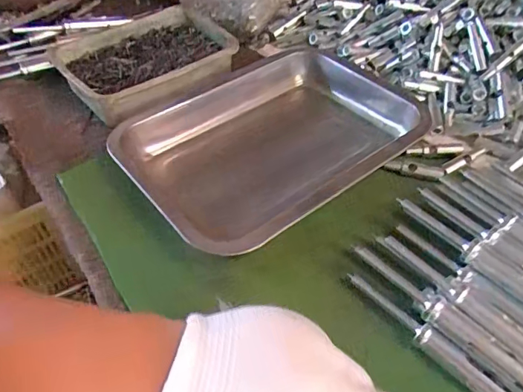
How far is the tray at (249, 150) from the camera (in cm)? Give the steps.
Endpoints: (181, 236), (402, 88)
Actual span ≈ 25.5 cm
Apparent span = √((402 − 181)² + (236 − 88)²) = 266 px
Focal length ≈ 460 px
Distance from the camera = focal length × actual span / apparent span = 460 × 25.5 / 266 = 44.1 cm
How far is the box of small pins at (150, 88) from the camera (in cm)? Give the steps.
Endpoints: (73, 92), (217, 25)
Actual span ≈ 17.6 cm
Apparent span = √((217 − 73)² + (92 − 25)²) = 159 px
Distance from the camera = focal length × actual span / apparent span = 460 × 17.6 / 159 = 50.9 cm
